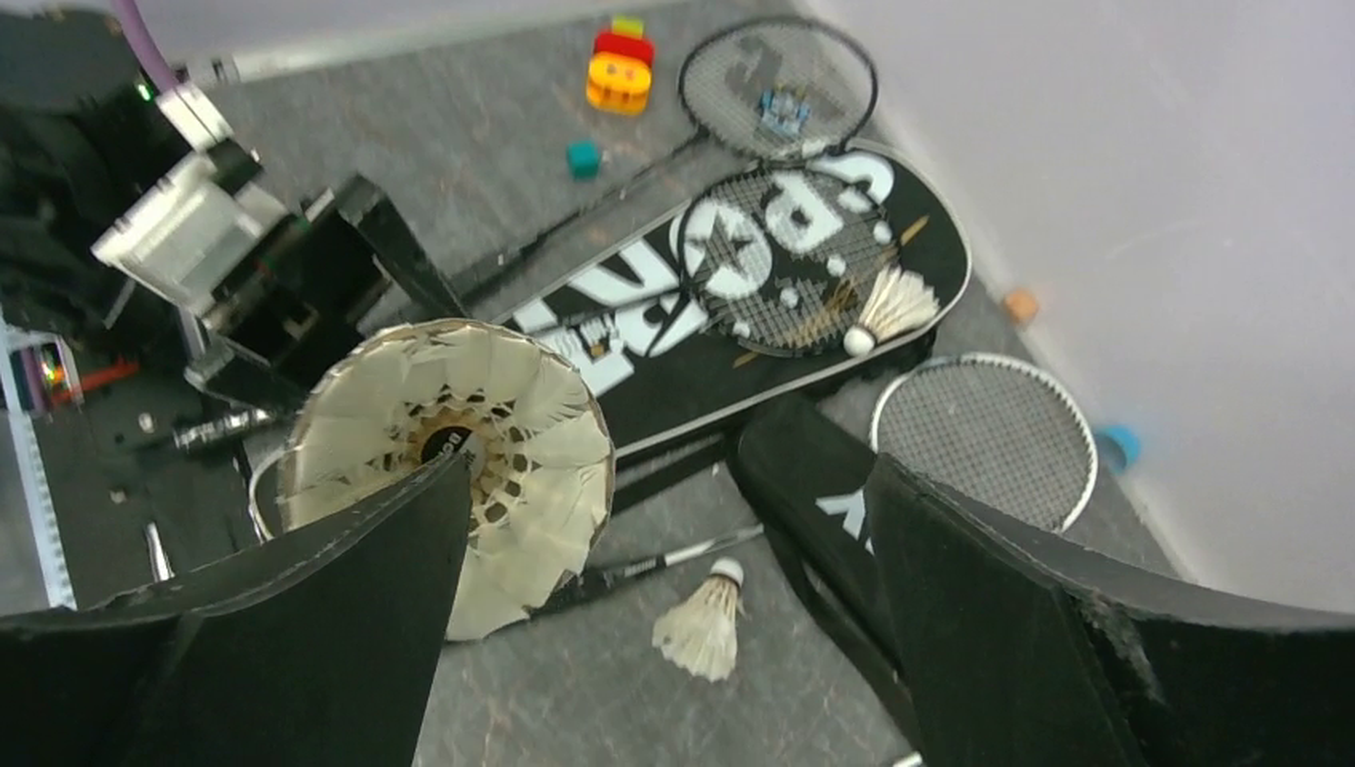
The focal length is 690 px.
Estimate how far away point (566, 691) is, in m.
0.50
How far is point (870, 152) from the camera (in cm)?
73.7
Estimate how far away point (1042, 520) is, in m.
0.63
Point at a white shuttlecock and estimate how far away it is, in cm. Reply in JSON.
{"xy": [694, 630], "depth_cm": 48.9}
